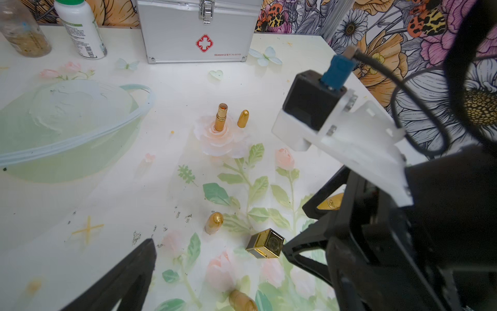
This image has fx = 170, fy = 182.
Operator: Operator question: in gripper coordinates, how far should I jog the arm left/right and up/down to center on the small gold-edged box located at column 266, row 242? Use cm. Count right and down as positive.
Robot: (2.8, 10.0)
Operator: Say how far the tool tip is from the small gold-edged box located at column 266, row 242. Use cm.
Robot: 13.1
